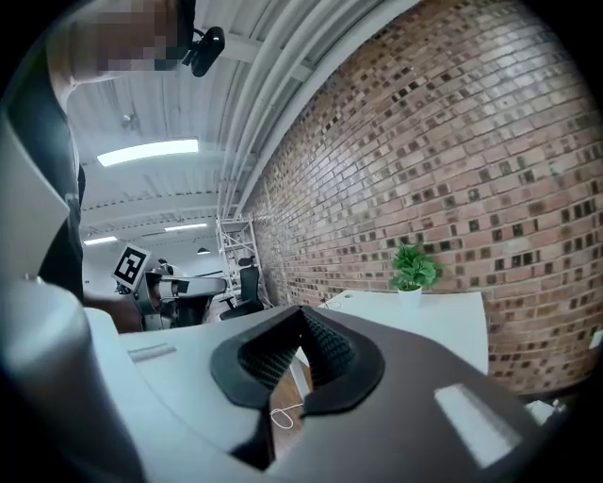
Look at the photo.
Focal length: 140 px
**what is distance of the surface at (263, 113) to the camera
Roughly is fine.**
1.2 metres.

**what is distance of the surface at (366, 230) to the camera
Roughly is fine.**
0.8 metres.

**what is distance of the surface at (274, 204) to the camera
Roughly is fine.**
1.8 metres.

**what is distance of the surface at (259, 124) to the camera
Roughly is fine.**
1.3 metres.

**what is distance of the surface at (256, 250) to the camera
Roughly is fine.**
2.6 metres.

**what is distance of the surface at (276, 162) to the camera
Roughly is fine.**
1.6 metres.

